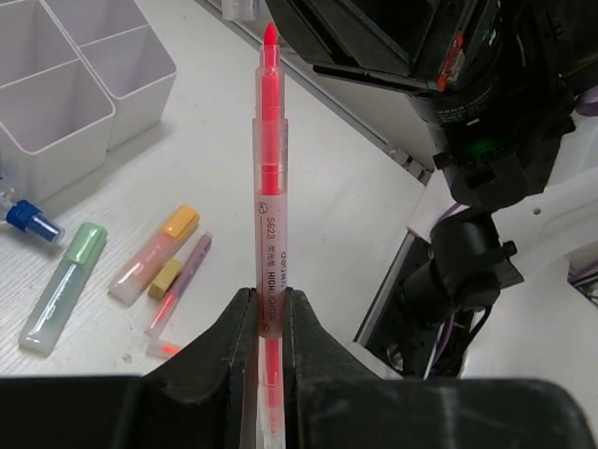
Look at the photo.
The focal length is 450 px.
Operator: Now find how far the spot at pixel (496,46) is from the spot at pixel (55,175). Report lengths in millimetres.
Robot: ~346 mm
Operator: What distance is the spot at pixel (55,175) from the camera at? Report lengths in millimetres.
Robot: ~381 mm
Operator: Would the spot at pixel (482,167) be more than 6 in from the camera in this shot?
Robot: yes
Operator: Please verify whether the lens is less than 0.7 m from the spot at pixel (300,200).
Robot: yes
